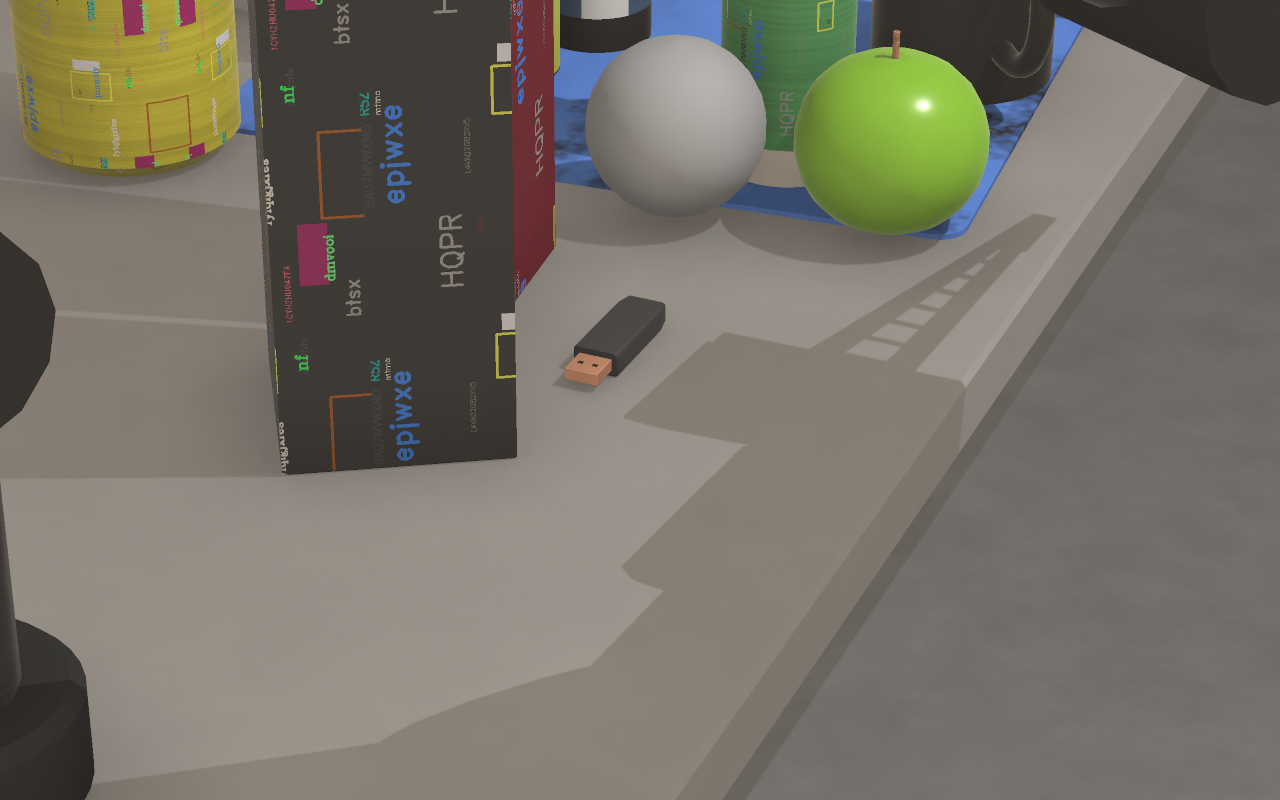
<question>What is the depth value of the ball at (675, 125), in inches? Answer in a sentence.</question>
<answer>It's about 43.9 inches away.</answer>
<question>Can you estimate how far the USB stick at (616, 340) is from point (511, 294), in inches? Answer in a sentence.</question>
<answer>They're about 3.5 inches apart.</answer>
<question>Give the depth of the USB stick at (616, 340) relative to the camera. In inches, please. Answer in a sentence.</question>
<answer>It's 41.6 inches away.</answer>
<question>What's the depth of point (1159, 784) in this frame, in inches? Answer in a sentence.</question>
<answer>It's roughly 82.6 inches from the lens.</answer>
<question>Estimate the camera's range to point (448, 95). In inches, please. Tell me briefly.</question>
<answer>Maybe 37.0 inches.</answer>
